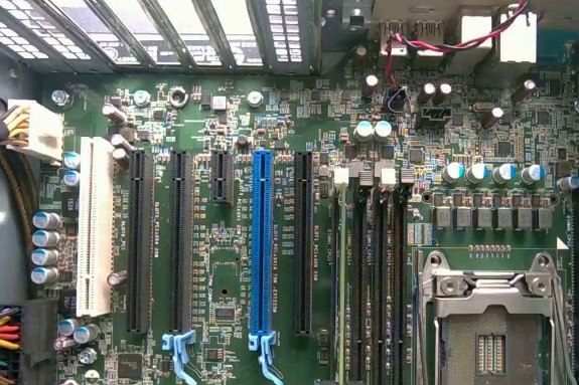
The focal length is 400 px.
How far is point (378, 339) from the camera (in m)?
0.20
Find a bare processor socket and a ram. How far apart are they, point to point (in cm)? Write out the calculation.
Bare processor socket: pixel (491, 347), depth ≈ 19.9 cm
Ram: pixel (342, 293), depth ≈ 19.6 cm
Gap in the image plane ≈ 8.0 cm
Depth gap = 19.9 - 19.6 = 0.3 cm
Total distance = sqrt(gap in the image plane^2 + depth gap^2) = sqrt(8.0^2 + 0.3^2) = 8.0 cm
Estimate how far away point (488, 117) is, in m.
0.20
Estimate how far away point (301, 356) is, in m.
0.20
